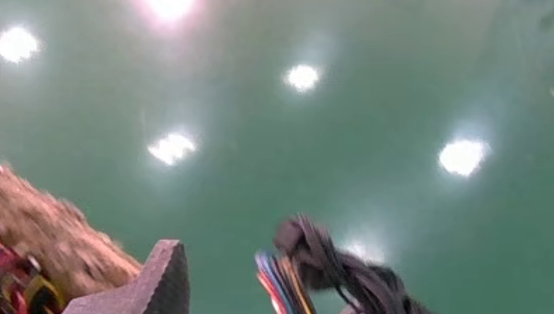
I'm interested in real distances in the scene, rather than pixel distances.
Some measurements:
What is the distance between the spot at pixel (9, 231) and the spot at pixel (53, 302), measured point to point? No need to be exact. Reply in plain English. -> A string stretched from the spot at pixel (9, 231) to the spot at pixel (53, 302) would measure 5 cm.
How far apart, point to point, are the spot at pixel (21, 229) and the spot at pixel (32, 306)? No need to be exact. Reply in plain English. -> The segment joining the spot at pixel (21, 229) and the spot at pixel (32, 306) has a length of 5 cm.
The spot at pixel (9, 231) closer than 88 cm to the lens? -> Yes.
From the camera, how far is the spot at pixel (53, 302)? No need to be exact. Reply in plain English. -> The range from the camera to the spot at pixel (53, 302) is 36 cm.
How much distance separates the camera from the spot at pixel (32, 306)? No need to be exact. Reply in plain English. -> The spot at pixel (32, 306) is at a depth of 34 cm.
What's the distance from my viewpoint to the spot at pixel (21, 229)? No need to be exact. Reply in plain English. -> Relative to the camera, the spot at pixel (21, 229) sits at a depth of 38 cm.
